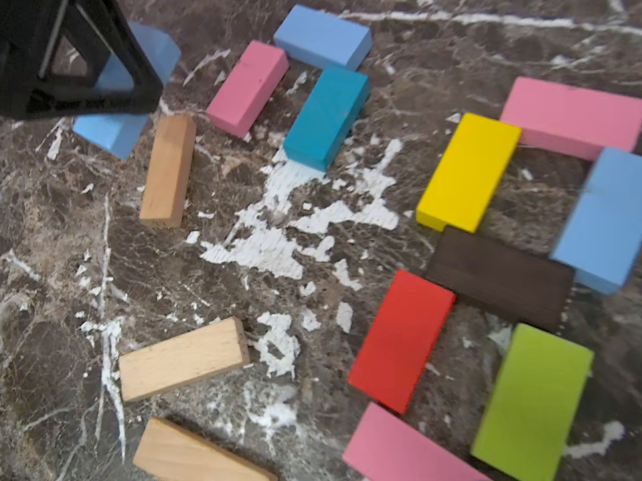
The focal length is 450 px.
* **proximity winner the pink brick at (574,121) vs the base pink block at (238,104):** The pink brick
* **the blue brick at (605,231) camera range:** 205 millimetres
* **the base pink block at (238,104) to the blue brick at (605,231) dist:** 215 millimetres
* **object width the pink brick at (574,121):** 32 millimetres
* **object length the yellow block at (477,157):** 64 millimetres
* **the yellow block at (477,157) camera depth:** 235 millimetres
